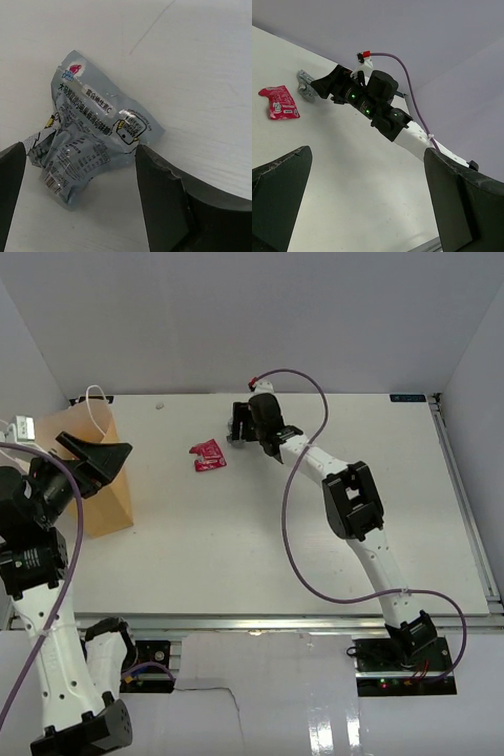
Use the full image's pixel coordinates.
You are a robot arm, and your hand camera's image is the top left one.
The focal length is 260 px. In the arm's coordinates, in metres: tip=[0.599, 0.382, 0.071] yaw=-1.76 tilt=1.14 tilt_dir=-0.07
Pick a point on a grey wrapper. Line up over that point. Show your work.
Grey wrapper: pixel (90, 126)
Spot straight below the gripper: (90, 155)
Offset right in the image ≈ -0.001 m
Offset up in the image ≈ 0.021 m
Image right, in the arm's axes = (cos(yaw), sin(yaw)) = (cos(-1.76), sin(-1.76)) = (-0.188, -0.982)
Image up, in the arm's axes = (-sin(yaw), cos(yaw)) = (0.982, -0.188)
Move = offset right * image right + offset up * image up = -0.001 * (-0.188, -0.982) + 0.021 * (0.982, -0.188) = (0.021, -0.003) m
New position = tip + move = (0.599, 0.382) + (0.021, -0.003) = (0.620, 0.379) m
Length of the move = sqrt(0.021^2 + (-0.003)^2) = 0.021 m
Lined up before moving (within 0.02 m)? 0.021 >= 0.02, so no
